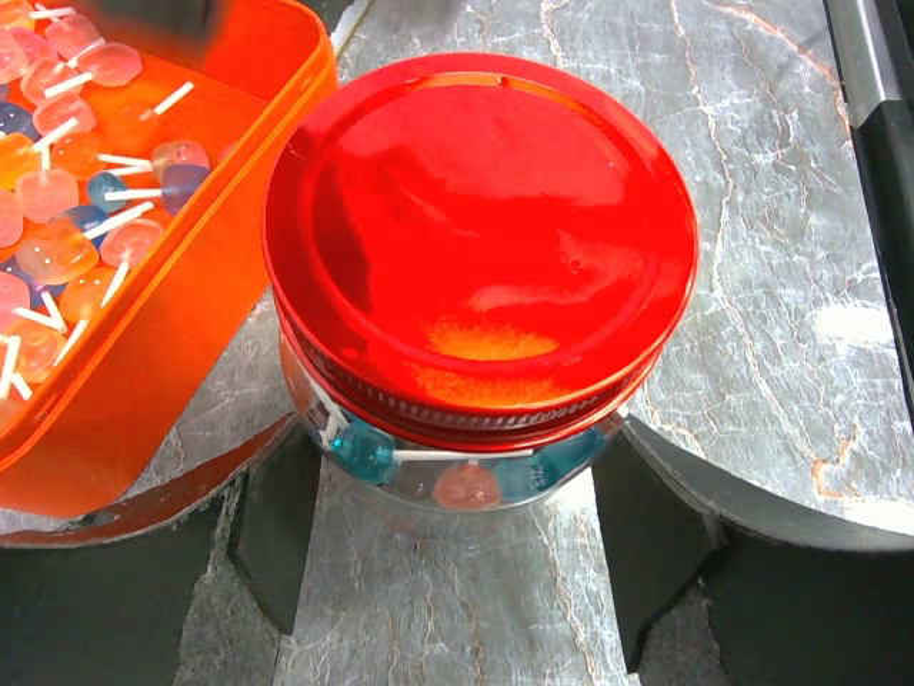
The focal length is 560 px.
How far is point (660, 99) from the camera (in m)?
0.273
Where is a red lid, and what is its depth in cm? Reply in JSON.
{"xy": [480, 242], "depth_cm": 7.6}
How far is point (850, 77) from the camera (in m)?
0.303
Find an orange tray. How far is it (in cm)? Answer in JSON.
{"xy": [90, 428], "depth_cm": 15.3}
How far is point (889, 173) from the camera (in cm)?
27.1
